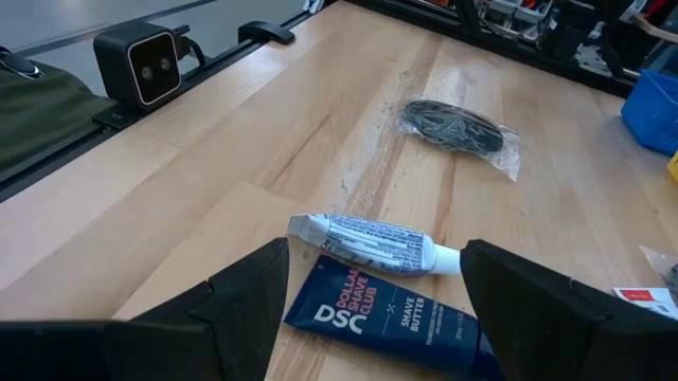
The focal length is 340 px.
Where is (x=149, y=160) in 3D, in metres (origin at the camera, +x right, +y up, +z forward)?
(-0.118, 0.020, 0.216)

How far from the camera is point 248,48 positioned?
356 millimetres

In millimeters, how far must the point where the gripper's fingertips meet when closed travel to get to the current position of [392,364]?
78

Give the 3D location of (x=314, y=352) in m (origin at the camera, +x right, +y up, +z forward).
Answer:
(-0.011, -0.071, 0.154)

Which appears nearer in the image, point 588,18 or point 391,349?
point 391,349

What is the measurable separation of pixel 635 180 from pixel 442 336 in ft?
1.025

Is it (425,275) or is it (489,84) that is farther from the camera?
(489,84)

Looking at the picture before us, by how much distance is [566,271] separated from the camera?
225mm

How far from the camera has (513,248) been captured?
23.0 centimetres

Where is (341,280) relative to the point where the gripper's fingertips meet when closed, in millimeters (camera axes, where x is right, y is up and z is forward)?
(-10, -25, 62)

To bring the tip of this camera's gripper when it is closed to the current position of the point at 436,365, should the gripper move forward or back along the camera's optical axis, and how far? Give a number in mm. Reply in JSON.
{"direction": "forward", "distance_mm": 37}

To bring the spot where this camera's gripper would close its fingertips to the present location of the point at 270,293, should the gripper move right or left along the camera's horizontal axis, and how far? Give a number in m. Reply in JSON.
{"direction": "left", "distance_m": 0.028}

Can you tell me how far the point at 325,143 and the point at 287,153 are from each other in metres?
0.034

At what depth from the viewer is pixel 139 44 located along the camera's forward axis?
21.6 centimetres

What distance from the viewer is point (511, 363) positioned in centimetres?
8.2

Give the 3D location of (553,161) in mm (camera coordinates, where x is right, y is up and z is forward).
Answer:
(200, 30, 324)

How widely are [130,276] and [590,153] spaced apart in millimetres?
407

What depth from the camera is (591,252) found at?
0.801ft

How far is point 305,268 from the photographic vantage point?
0.607 feet

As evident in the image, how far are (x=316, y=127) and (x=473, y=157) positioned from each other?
0.136m

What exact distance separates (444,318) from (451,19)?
497mm

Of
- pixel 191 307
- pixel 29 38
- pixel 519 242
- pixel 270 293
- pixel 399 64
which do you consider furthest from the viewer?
pixel 29 38

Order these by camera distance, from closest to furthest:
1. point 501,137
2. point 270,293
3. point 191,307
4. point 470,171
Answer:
point 191,307 < point 270,293 < point 470,171 < point 501,137

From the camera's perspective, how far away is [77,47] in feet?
5.247

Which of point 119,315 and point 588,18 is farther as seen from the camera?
point 588,18

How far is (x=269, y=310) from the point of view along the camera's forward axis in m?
0.087

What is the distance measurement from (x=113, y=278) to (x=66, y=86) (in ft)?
1.614
